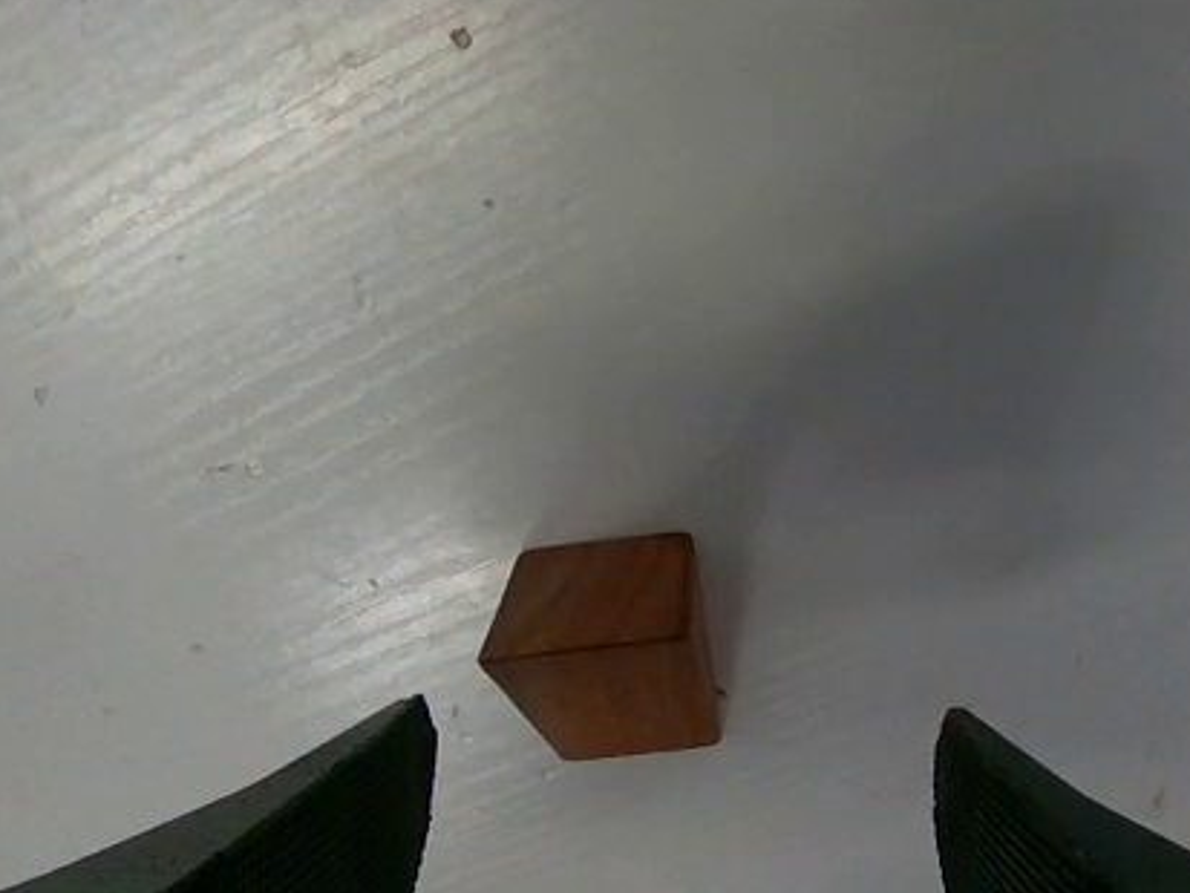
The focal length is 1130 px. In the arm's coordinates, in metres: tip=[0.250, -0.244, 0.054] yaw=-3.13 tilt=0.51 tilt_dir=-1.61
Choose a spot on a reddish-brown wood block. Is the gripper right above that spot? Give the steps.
Reddish-brown wood block: at (595, 649)
Spot straight below the gripper: (678, 669)
Offset right in the image ≈ -0.012 m
Offset up in the image ≈ 0.007 m
Image right, in the arm's axes = (cos(yaw), sin(yaw)) = (cos(-3.13), sin(-3.13)) = (-1.000, -0.012)
Image up, in the arm's axes = (-sin(yaw), cos(yaw)) = (0.012, -1.000)
Move = offset right * image right + offset up * image up = -0.012 * (-1.000, -0.012) + 0.007 * (0.012, -1.000) = (0.012, -0.007) m
Target = tip + move = (0.250, -0.244) + (0.012, -0.007) = (0.262, -0.251) m
Distance to move = sqrt(0.012^2 + (-0.007)^2) = 0.014 m
Lined up (within 0.02 m)? 0.014 < 0.02, so yes
